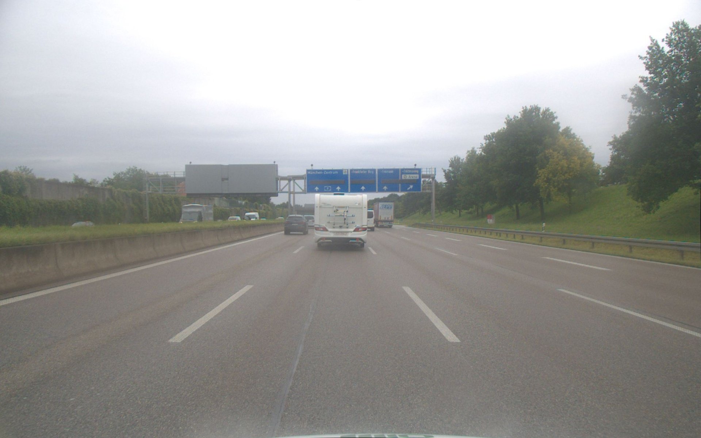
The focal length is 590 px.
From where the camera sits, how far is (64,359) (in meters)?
6.24

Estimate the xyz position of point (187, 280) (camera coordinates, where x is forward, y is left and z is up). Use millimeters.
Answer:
(13668, 3920, -1437)

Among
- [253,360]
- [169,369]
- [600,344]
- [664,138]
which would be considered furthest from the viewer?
[664,138]

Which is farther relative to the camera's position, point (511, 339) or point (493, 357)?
point (511, 339)

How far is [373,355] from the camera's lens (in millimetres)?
6577

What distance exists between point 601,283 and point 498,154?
6212 cm

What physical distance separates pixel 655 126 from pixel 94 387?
40.4m

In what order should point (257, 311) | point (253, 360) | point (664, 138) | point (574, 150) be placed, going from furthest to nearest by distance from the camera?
1. point (574, 150)
2. point (664, 138)
3. point (257, 311)
4. point (253, 360)

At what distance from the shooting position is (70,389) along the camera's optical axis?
5.23 meters

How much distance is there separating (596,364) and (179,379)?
435 centimetres

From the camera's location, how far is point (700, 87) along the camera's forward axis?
36219 mm

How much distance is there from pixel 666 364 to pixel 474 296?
5670mm

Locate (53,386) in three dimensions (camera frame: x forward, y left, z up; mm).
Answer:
(5313, 2724, -1472)

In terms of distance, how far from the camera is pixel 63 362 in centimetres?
616

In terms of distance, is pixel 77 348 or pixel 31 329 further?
pixel 31 329

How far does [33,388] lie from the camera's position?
17.1 ft

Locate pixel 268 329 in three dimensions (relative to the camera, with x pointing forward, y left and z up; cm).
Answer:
(818, 122, -151)

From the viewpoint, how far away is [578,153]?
67.6 m

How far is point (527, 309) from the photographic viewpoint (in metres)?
10.2

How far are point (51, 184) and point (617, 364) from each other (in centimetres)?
7811

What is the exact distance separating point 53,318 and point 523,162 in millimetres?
65458

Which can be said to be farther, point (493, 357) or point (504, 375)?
point (493, 357)

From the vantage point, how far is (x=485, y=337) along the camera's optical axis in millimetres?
7696
